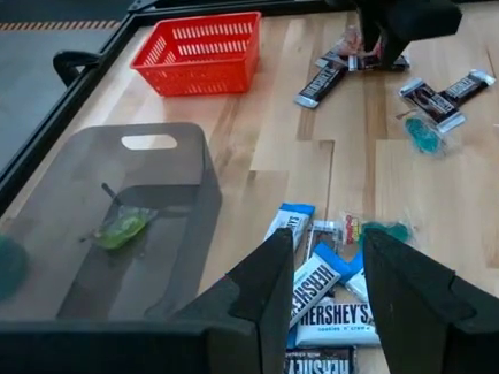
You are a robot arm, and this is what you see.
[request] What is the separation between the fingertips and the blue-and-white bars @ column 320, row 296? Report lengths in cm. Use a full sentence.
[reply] From the fingertips, the distance to the blue-and-white bars @ column 320, row 296 comes to 18.8cm.
